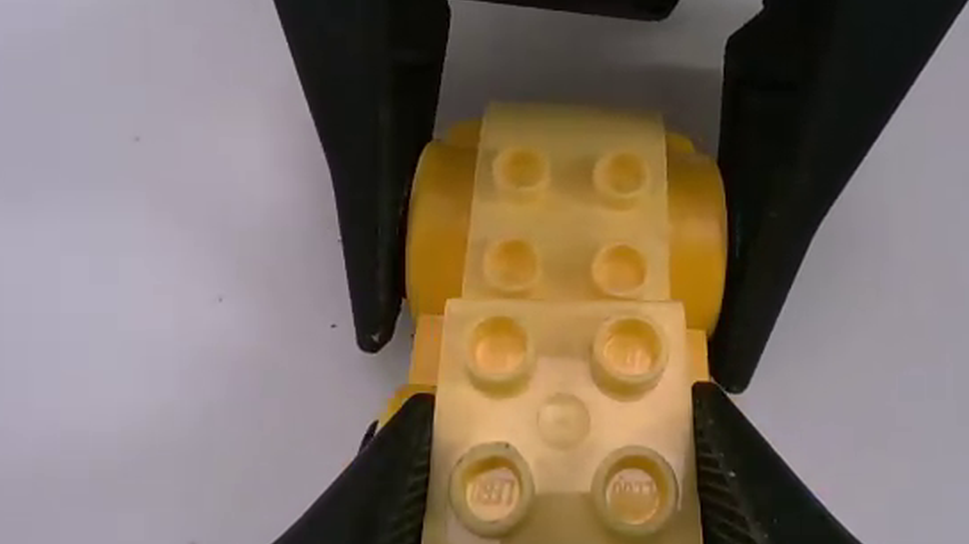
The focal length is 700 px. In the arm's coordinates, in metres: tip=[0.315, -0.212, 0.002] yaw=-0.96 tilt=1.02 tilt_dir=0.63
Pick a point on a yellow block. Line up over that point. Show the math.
Yellow block: at (562, 427)
Where the gripper would land: (562, 429)
Error right in the image ≈ 0.000 m
Error up in the image ≈ -0.003 m
Image right, in the arm's axes = (cos(yaw), sin(yaw)) = (cos(-0.96), sin(-0.96)) = (0.574, -0.819)
Image up, in the arm's axes = (-sin(yaw), cos(yaw)) = (0.819, 0.574)
Move = error right × image right + error up × image up = 0.000 × (0.574, -0.819) + (-0.003) × (0.819, 0.574) = (-0.002, -0.002) m
Goal = tip + move = (0.315, -0.212) + (-0.002, -0.002) = (0.313, -0.214) m
Length of the move = √((-0.002)² + (-0.002)²) = 0.003 m
Lined up already (within 0.02 m)? 0.003 < 0.02, so yes
